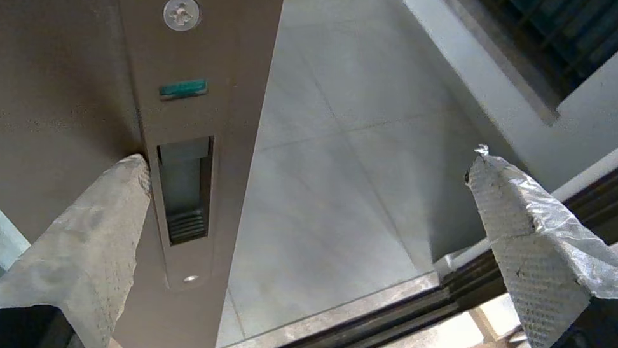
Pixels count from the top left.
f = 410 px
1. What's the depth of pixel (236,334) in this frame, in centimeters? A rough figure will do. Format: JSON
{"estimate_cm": 119}
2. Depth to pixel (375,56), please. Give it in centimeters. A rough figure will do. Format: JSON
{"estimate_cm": 189}
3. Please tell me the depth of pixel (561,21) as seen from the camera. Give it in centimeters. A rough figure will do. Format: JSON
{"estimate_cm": 157}
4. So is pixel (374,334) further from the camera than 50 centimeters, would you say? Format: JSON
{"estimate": true}
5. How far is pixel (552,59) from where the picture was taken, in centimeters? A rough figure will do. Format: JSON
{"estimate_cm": 164}
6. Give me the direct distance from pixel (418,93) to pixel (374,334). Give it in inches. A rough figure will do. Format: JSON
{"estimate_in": 41}
